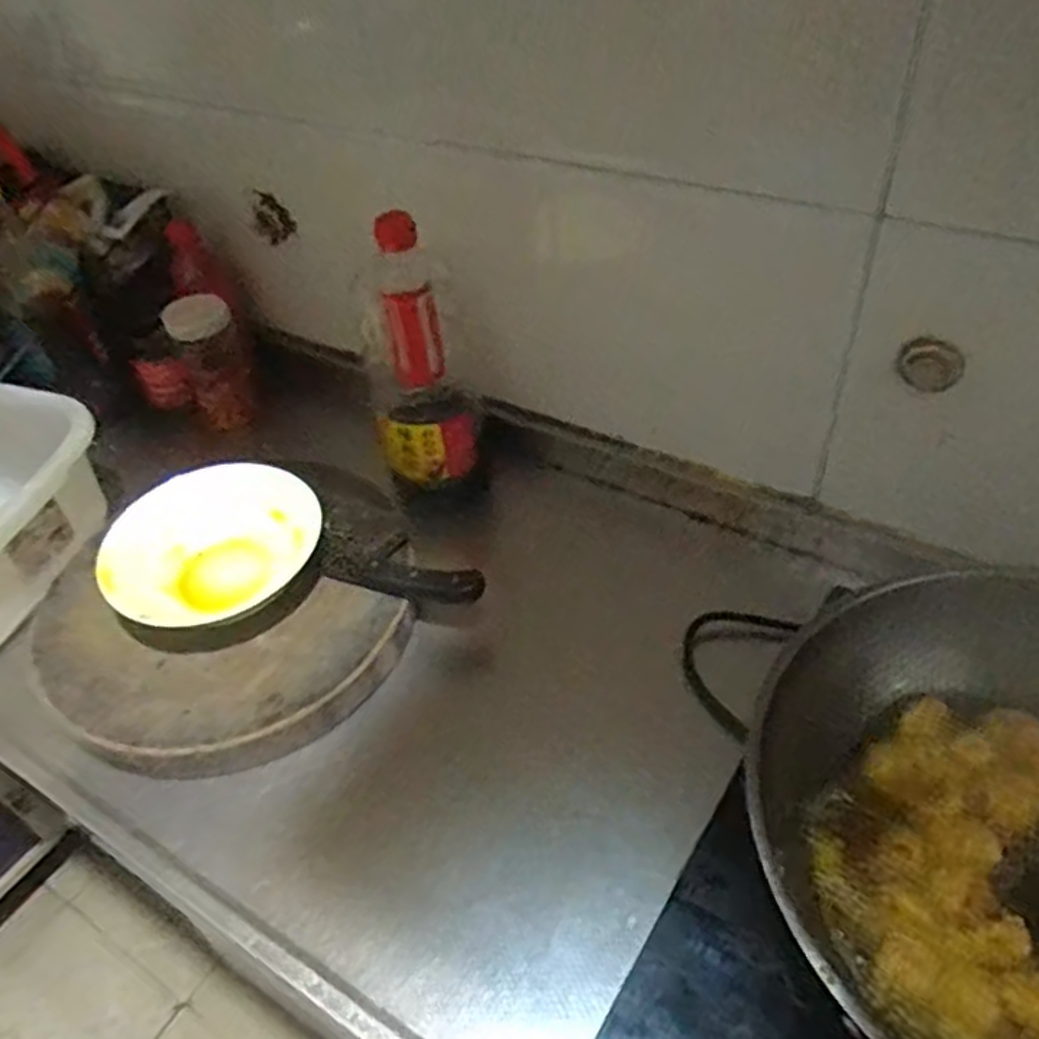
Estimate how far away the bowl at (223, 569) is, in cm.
74.9
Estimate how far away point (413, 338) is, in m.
0.748
